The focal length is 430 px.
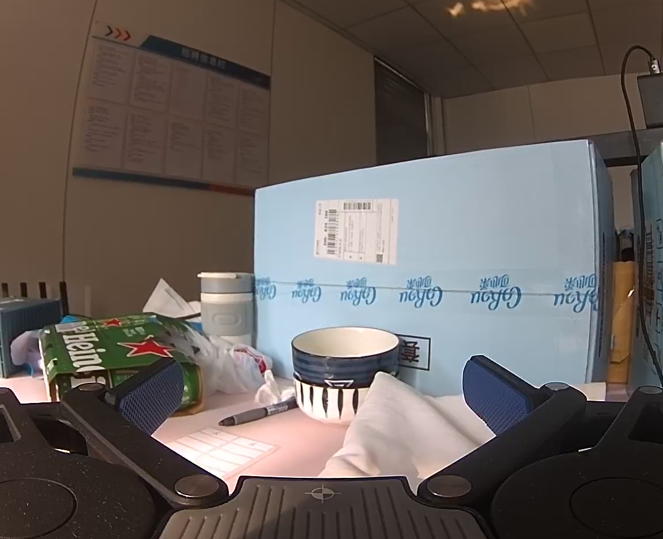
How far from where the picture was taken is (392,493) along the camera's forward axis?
0.061 metres

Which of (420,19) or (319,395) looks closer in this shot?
(319,395)

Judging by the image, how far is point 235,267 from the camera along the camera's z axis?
2.286 metres

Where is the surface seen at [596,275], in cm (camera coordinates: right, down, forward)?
(22.8, 0.7, 32.2)

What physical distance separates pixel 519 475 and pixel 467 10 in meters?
3.177

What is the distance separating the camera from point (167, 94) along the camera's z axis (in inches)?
74.90

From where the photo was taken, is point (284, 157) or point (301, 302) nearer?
point (301, 302)

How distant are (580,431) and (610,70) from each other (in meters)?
4.234

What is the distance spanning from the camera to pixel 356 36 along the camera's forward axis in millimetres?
2963

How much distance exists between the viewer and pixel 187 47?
1963mm

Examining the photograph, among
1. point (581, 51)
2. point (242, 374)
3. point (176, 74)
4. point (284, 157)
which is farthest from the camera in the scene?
point (581, 51)

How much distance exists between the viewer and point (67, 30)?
4.765ft

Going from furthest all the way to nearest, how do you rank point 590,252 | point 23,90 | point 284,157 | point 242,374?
1. point 284,157
2. point 23,90
3. point 242,374
4. point 590,252

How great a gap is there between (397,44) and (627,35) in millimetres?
1901

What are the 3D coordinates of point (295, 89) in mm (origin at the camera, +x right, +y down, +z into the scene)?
(-230, -1157, 2595)

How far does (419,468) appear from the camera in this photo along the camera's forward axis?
266 mm

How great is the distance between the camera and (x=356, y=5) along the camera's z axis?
253.2cm

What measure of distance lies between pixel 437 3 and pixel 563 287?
9.298ft

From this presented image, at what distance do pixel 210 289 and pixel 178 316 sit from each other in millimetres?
245

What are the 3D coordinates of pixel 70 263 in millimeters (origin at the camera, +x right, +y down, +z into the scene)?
(-1095, -17, 1577)

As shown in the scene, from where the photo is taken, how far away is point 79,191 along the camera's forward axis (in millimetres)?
1595

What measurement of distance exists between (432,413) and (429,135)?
13.521ft

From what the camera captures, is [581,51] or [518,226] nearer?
[518,226]
